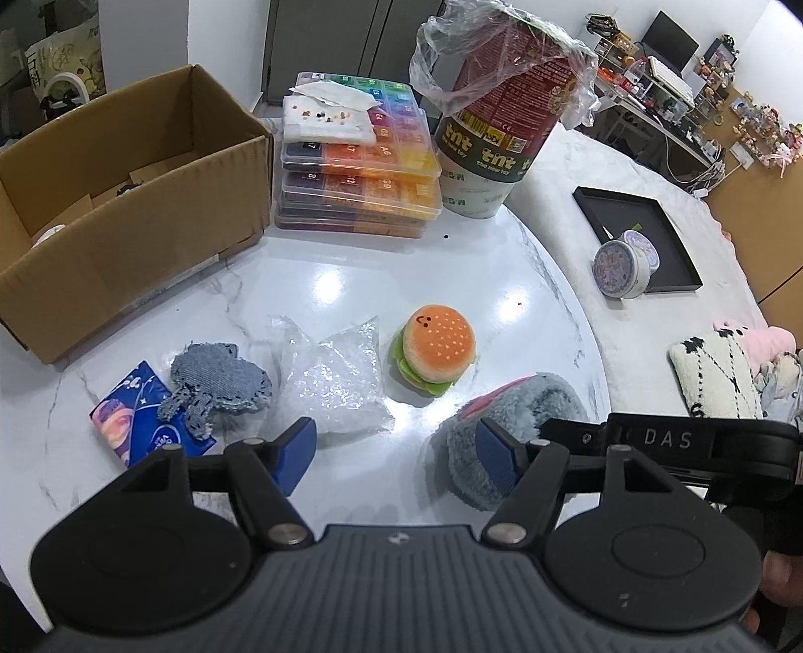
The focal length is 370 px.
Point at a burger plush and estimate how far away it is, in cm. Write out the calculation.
Location: (436, 345)
Endpoints: (406, 380), (462, 315)
Size in the image = √((462 - 406)² + (380 - 315)²) = 86 px
Real size ≈ 5.9 cm
Depth = focal length · real size / size in the image = 370 · 5.9 / 86 = 25.4 cm
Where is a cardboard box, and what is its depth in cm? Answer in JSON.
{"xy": [163, 137], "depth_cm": 25.9}
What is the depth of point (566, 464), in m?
0.085
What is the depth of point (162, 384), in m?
0.188
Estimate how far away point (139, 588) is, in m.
0.037
